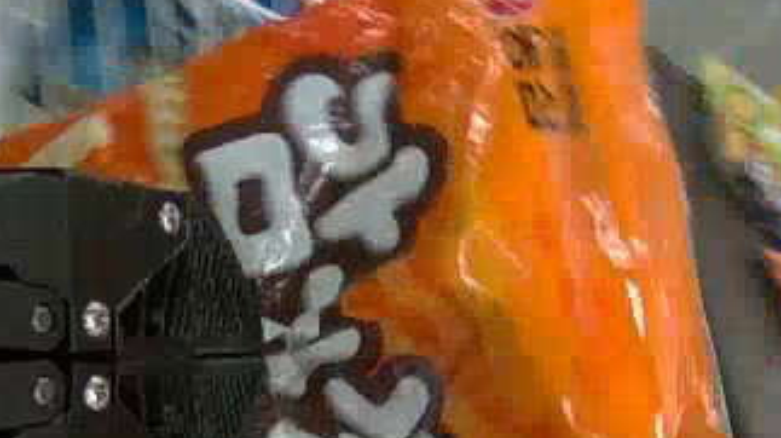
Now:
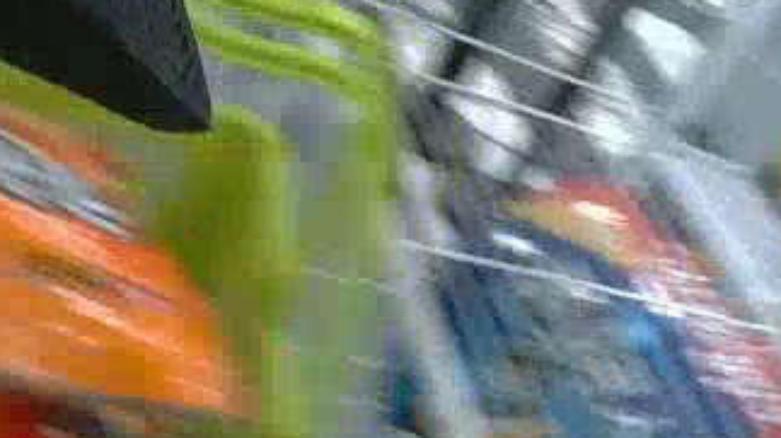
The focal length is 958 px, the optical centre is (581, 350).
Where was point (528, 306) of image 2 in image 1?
[173, 8]
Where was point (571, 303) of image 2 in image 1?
[218, 16]
